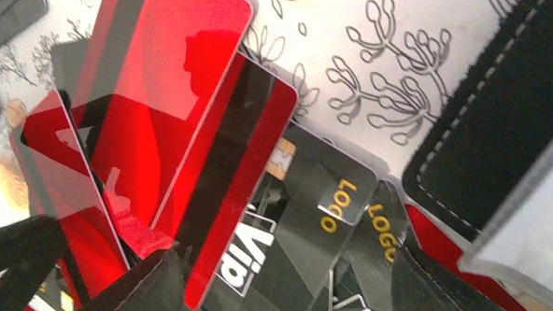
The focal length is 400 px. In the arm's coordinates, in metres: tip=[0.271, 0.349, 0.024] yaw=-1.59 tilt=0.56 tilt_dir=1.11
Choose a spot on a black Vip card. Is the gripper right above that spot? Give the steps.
Black Vip card: at (291, 235)
Where the gripper would land: (317, 245)
Offset right in the image ≈ -0.007 m
Offset up in the image ≈ 0.001 m
Image right, in the arm's axes = (cos(yaw), sin(yaw)) = (cos(-1.59), sin(-1.59)) = (-0.019, -1.000)
Image up, in the arm's axes = (-sin(yaw), cos(yaw)) = (1.000, -0.019)
Move = offset right × image right + offset up × image up = -0.007 × (-0.019, -1.000) + 0.001 × (1.000, -0.019) = (0.001, 0.007) m
Target = tip + move = (0.271, 0.349) + (0.001, 0.007) = (0.272, 0.356) m
Length of the move = √(0.001² + 0.007²) = 0.007 m
Lined up (within 0.02 m)? 0.007 < 0.02, so yes
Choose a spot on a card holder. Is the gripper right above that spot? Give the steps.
Card holder: at (550, 54)
Where the gripper would land: (317, 245)
Offset right in the image ≈ 0.047 m
Offset up in the image ≈ 0.050 m
Image right, in the arm's axes = (cos(yaw), sin(yaw)) = (cos(-1.59), sin(-1.59)) = (-0.019, -1.000)
Image up, in the arm's axes = (-sin(yaw), cos(yaw)) = (1.000, -0.019)
Move = offset right × image right + offset up × image up = 0.047 × (-0.019, -1.000) + 0.050 × (1.000, -0.019) = (0.049, -0.048) m
Target = tip + move = (0.271, 0.349) + (0.049, -0.048) = (0.320, 0.301) m
Length of the move = √(0.049² + (-0.048)²) = 0.069 m
Lined up (within 0.02 m)? 0.069 ≥ 0.02, so no
